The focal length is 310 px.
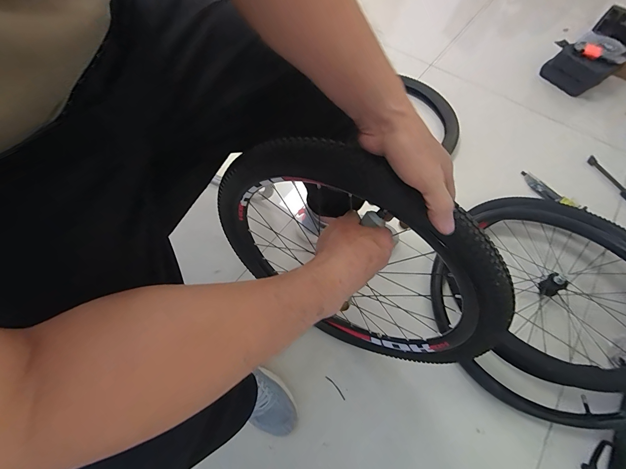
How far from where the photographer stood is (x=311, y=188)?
75.3 cm

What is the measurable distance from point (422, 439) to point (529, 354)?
11.68 inches

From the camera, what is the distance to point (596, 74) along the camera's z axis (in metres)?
1.053

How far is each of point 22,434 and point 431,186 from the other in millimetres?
325

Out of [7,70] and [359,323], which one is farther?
[359,323]

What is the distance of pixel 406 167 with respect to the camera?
30.9 cm

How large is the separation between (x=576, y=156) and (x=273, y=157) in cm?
114.1

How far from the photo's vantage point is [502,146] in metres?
1.187

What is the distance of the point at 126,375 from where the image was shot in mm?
175

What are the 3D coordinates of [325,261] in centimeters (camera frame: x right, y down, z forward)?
(1.1, 2.5, 27.7)

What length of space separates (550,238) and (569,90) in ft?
2.177

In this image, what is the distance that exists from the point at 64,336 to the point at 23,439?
53mm

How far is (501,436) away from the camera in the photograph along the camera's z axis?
0.657m

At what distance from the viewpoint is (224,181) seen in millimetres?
530

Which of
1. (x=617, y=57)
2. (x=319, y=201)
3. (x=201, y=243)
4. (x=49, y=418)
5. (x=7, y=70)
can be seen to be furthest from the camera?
(x=617, y=57)

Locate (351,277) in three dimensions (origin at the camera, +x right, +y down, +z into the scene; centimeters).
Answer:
(3.7, 4.1, 29.3)

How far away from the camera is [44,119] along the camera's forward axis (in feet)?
0.861

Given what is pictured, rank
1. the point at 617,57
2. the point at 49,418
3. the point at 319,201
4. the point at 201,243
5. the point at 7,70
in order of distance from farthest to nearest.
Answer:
the point at 617,57, the point at 319,201, the point at 201,243, the point at 7,70, the point at 49,418

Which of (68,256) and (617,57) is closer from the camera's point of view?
(68,256)

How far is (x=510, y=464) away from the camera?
2.082ft

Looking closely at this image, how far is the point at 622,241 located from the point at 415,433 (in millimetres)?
673

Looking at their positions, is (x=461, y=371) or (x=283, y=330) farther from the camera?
(x=461, y=371)

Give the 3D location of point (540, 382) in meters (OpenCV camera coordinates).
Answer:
(0.538, 0.349, 0.724)
